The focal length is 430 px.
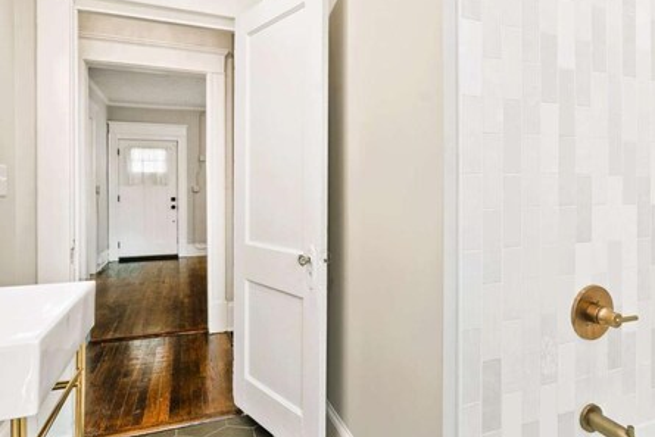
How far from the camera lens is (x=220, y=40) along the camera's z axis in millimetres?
3385

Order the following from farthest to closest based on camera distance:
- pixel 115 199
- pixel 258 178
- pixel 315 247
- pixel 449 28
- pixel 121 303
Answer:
pixel 115 199, pixel 121 303, pixel 258 178, pixel 315 247, pixel 449 28

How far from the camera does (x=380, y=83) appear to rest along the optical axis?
4.80 feet

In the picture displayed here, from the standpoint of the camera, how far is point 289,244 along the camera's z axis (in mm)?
1908

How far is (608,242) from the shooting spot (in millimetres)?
1177

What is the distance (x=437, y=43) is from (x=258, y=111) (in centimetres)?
120

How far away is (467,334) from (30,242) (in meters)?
2.12

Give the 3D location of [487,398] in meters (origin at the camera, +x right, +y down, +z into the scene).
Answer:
(0.41, 0.45, 1.07)

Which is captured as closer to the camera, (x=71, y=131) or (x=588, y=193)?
(x=588, y=193)

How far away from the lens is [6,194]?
80.3 inches

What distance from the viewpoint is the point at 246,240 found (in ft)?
7.30

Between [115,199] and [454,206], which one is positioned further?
[115,199]

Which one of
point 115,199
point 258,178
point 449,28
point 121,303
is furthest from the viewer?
point 115,199

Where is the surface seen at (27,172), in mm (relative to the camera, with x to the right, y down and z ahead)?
(-1418, -220, 2187)

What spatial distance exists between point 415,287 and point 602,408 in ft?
2.10

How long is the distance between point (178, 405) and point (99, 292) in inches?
122

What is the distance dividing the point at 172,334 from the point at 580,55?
344cm

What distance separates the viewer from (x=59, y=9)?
2.20 metres

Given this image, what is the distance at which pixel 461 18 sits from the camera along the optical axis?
1.01m

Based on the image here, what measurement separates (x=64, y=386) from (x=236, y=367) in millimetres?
836

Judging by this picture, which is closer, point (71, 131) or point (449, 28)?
point (449, 28)

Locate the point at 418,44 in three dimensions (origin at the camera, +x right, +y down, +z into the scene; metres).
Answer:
(0.26, -0.50, 1.21)

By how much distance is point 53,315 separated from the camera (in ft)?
3.79
